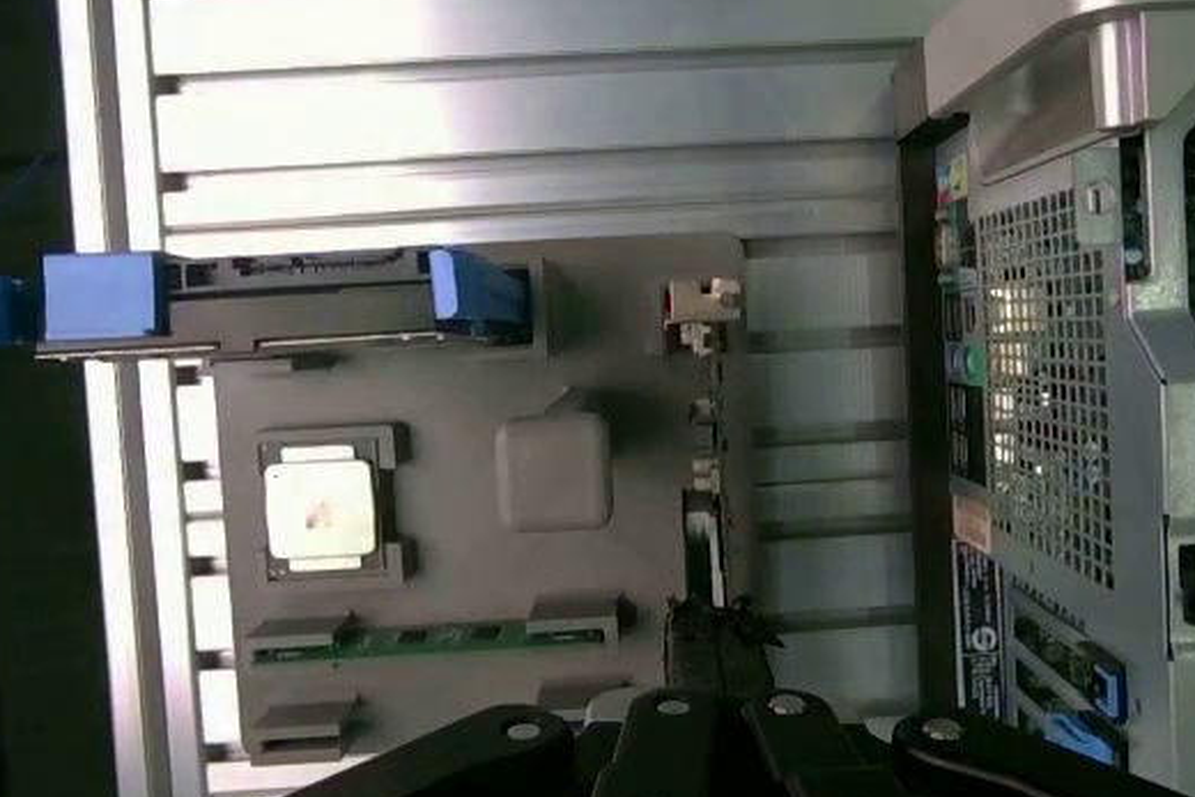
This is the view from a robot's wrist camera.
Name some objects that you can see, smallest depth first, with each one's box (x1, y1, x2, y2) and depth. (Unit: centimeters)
blue and black bracket: [1078, 641, 1128, 724], 24.7 cm
blue and black bracket: [1041, 710, 1128, 769], 26.5 cm
CPU processor: [264, 448, 377, 572], 35.5 cm
green RAM module: [253, 620, 604, 664], 35.9 cm

